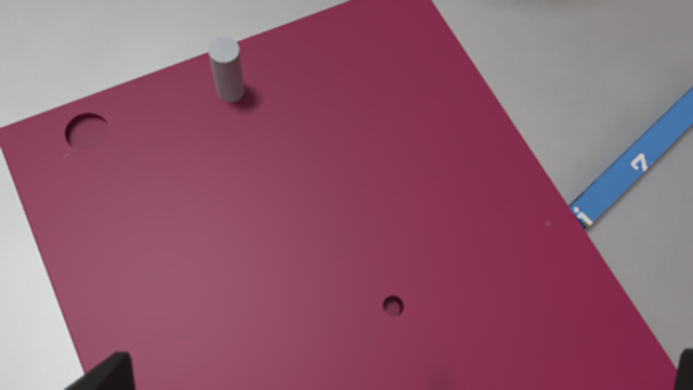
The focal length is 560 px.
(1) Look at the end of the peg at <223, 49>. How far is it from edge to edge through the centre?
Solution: 0.3 inches
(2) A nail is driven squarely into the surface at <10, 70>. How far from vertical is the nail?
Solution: 0 deg
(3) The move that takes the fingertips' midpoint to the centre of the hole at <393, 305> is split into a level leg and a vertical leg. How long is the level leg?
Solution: 0.9 inches
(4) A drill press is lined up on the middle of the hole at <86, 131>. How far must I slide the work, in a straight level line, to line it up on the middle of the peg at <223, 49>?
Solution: 1.7 inches
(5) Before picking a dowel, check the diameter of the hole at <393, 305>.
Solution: 0.2 inches
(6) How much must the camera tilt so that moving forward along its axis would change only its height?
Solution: 21 deg
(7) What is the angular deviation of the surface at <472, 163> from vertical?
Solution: 90 deg
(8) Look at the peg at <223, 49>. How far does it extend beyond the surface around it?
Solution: 0.8 inches
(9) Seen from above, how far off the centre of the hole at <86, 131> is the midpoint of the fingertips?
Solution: 4.2 inches
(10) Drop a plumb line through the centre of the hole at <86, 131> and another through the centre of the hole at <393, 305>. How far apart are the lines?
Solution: 3.9 inches
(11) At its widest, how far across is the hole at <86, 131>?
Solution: 0.5 inches
